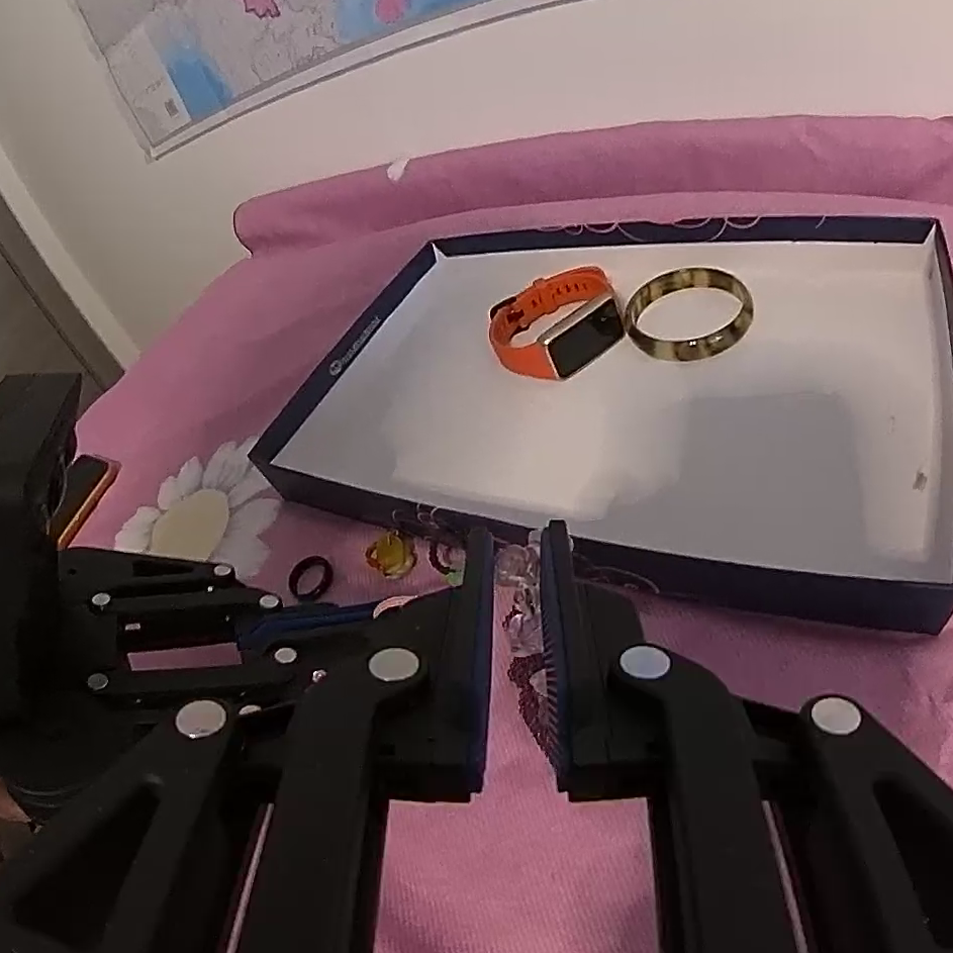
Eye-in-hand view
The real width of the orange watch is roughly 6.1 centimetres.
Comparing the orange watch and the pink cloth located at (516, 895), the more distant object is the orange watch.
